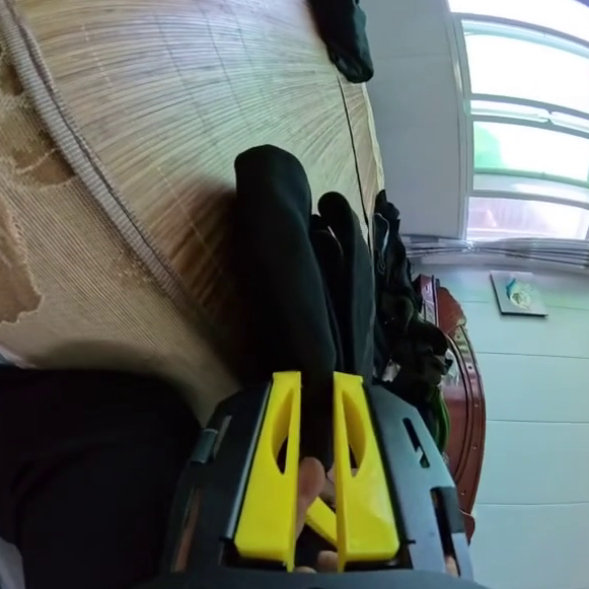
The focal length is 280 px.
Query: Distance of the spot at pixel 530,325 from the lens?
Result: 11.9 ft.
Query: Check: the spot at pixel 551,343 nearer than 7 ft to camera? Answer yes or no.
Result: No.
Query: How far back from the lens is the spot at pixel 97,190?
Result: 0.9 ft.
